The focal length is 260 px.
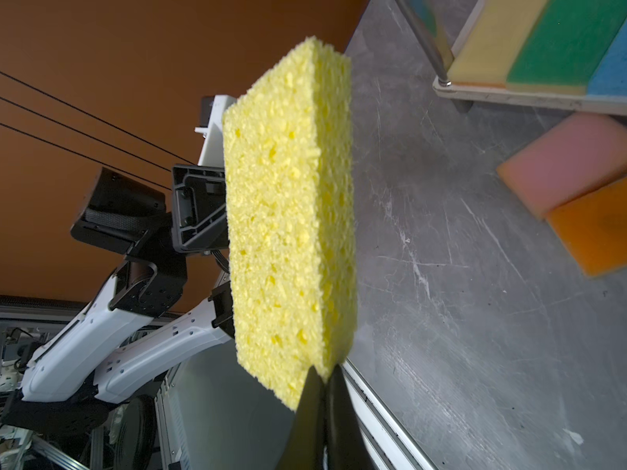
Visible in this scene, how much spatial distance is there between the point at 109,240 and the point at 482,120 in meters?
0.483

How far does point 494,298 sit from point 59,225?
0.768 meters

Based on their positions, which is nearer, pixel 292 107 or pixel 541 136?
pixel 292 107

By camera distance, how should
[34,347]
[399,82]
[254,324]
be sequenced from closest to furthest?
[254,324] < [34,347] < [399,82]

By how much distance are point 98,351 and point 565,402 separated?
520mm

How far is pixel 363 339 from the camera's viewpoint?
408 millimetres

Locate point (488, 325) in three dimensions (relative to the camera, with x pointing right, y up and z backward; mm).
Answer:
(202, -98, -298)

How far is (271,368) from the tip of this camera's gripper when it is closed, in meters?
0.024

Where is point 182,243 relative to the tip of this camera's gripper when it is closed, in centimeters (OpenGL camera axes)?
(-10.6, 4.2, -11.8)

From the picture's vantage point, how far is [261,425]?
20.02 inches

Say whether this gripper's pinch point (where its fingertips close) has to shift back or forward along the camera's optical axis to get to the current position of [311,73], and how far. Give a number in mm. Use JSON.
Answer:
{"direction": "back", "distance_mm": 19}

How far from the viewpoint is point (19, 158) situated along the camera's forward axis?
1.581ft

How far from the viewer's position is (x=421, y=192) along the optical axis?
15.73 inches

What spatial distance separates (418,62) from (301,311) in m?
0.536

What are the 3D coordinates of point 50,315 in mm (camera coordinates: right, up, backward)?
(-551, -158, -585)

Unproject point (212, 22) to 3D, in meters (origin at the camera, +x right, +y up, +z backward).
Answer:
(-0.205, 0.408, -0.540)

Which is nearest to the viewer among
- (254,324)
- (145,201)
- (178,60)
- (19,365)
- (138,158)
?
(254,324)

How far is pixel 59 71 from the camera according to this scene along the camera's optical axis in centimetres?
46.2

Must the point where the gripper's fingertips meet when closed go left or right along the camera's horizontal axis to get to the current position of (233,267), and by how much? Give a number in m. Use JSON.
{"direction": "left", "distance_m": 0.041}

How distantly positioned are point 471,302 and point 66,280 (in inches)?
30.72

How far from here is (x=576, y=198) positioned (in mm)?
255

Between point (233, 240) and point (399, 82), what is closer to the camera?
point (233, 240)

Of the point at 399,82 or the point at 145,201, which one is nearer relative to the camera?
the point at 145,201

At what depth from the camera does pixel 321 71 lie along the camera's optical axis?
7.8 centimetres

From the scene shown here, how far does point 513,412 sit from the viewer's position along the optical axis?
26.5 centimetres

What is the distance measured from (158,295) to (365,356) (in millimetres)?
290

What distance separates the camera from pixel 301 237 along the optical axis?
8.8 centimetres
